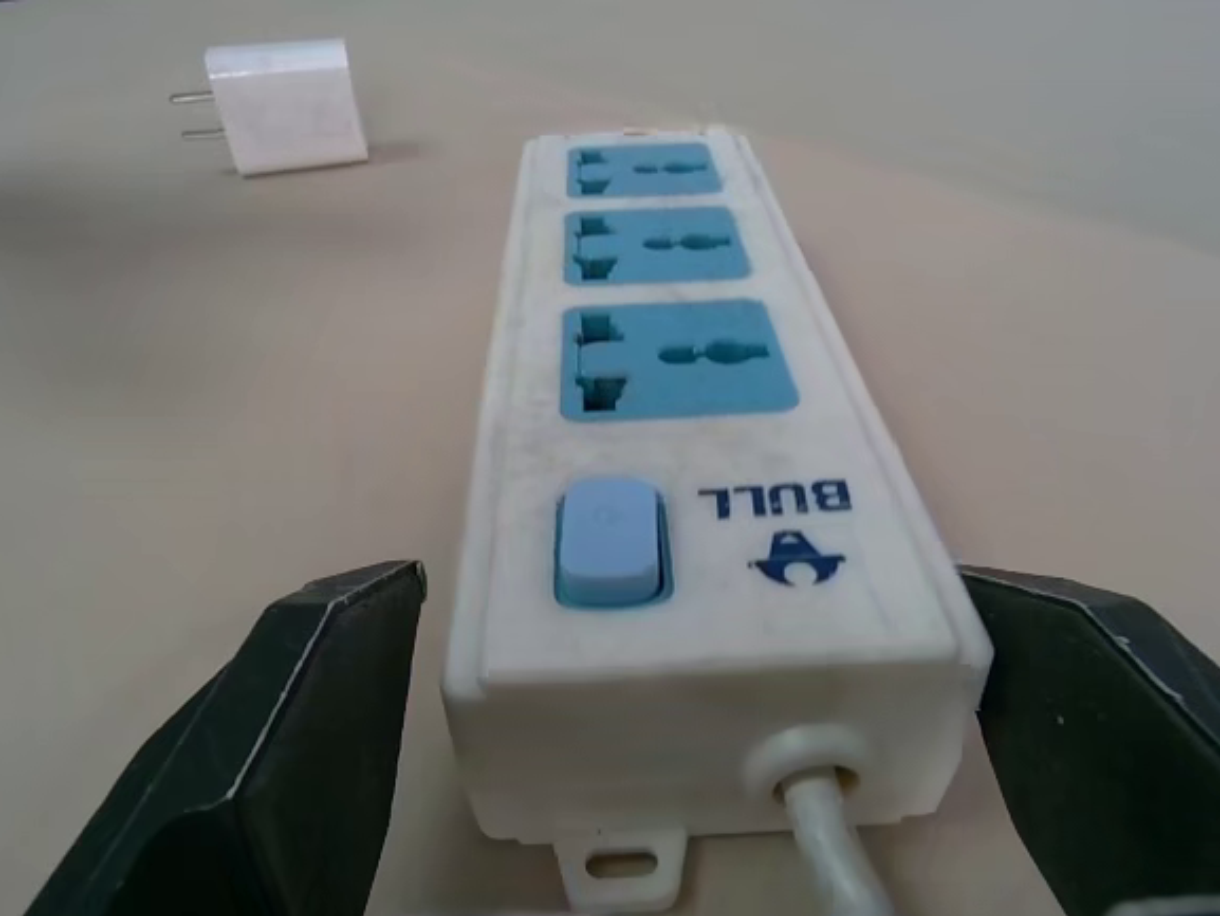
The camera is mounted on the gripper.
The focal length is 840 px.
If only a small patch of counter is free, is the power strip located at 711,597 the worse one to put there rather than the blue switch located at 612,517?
yes

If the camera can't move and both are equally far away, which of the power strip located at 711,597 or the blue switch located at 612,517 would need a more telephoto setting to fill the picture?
the blue switch

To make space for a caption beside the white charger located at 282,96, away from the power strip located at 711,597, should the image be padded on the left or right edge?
left

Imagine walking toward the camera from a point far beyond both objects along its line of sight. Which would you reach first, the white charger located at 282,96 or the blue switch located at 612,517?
the white charger

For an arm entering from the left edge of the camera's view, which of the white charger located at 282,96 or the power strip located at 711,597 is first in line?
the white charger

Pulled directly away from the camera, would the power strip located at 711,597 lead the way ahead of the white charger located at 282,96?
no

